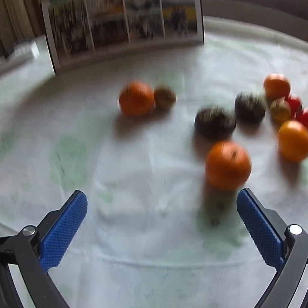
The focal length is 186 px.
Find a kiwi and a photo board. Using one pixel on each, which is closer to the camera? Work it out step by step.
Kiwi: at (164, 97), depth ≈ 20.2 cm
Photo board: at (124, 26), depth ≈ 27.6 cm
Compare the depths: 20.2 < 27.6
Closer to the camera: kiwi
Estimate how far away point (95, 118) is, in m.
0.207
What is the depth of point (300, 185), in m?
0.145
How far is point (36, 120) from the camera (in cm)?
20.7
